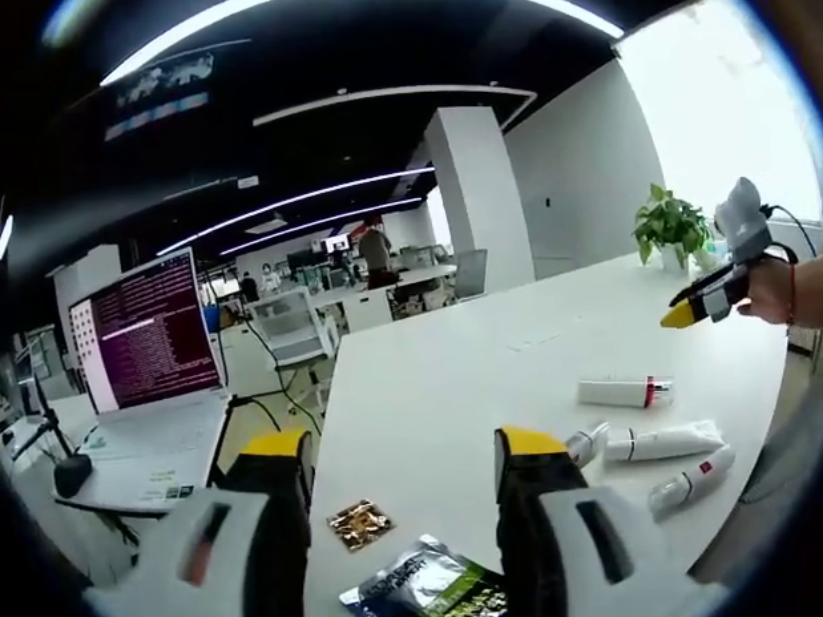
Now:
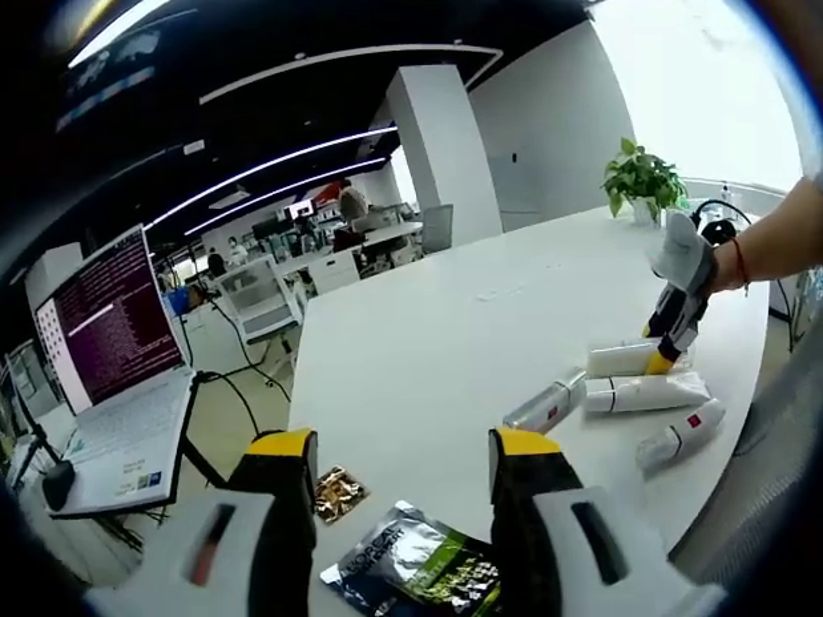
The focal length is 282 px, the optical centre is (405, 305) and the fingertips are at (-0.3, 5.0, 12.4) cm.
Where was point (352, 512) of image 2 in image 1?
[378, 542]
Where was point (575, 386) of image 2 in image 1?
[597, 436]
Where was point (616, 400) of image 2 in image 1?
[634, 449]
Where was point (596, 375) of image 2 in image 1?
[617, 425]
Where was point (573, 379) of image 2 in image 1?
[596, 429]
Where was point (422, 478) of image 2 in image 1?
[444, 513]
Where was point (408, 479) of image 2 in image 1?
[430, 513]
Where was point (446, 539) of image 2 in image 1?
[465, 571]
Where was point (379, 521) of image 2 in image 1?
[403, 552]
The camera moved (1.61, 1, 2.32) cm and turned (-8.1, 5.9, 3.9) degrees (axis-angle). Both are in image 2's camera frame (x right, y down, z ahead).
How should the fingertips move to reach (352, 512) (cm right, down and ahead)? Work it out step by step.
Same point in image 1: (378, 542)
Lens distortion: too large to triangulate
Depth ≈ 22.9 cm
Right of the camera ≈ -5.4 cm
Down from the camera ≈ 21.4 cm
Offset = (right, down, depth) - fingertips = (-5.4, 21.4, 22.9) - (-0.3, 5.0, 12.4) = (-5.1, 16.4, 10.5) cm
Between the fingers? no
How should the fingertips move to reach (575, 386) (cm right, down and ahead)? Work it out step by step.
Same point in image 1: (597, 436)
Lens distortion: too large to triangulate
Depth ≈ 27.2 cm
Right of the camera ≈ 19.6 cm
Down from the camera ≈ 9.3 cm
Offset = (right, down, depth) - fingertips = (19.6, 9.3, 27.2) - (-0.3, 5.0, 12.4) = (19.9, 4.3, 14.8) cm
Between the fingers? no
